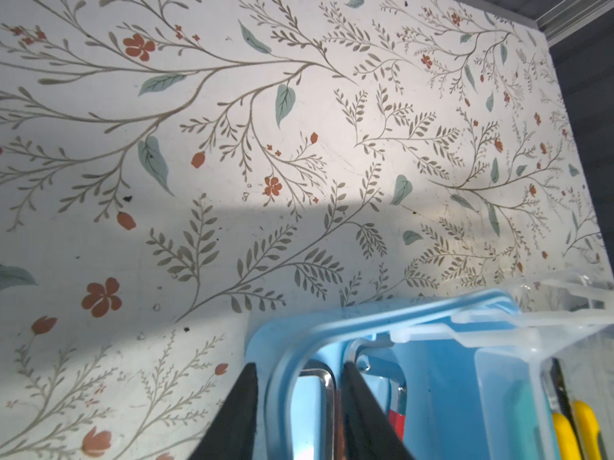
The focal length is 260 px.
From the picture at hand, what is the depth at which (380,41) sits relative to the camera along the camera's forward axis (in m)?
0.244

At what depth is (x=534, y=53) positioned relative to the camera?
0.393 metres

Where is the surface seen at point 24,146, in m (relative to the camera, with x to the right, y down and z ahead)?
(-0.134, -0.037, 0.118)

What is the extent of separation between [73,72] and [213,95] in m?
0.071

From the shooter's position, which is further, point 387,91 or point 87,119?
point 387,91

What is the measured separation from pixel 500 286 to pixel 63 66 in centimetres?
37.6

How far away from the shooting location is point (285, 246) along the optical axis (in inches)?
6.71

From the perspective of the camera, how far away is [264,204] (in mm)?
168

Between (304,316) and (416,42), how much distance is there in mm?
277

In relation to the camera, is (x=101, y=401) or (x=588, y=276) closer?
(x=101, y=401)

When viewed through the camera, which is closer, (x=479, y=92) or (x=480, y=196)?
(x=480, y=196)

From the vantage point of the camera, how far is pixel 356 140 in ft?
0.695

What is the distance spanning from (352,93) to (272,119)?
0.080 m

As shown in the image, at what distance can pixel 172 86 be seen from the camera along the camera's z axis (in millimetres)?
153

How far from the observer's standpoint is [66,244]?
0.392 ft

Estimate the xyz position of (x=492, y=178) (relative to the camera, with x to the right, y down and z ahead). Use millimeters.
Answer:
(205, -54, 293)

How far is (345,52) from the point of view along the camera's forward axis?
22.1cm
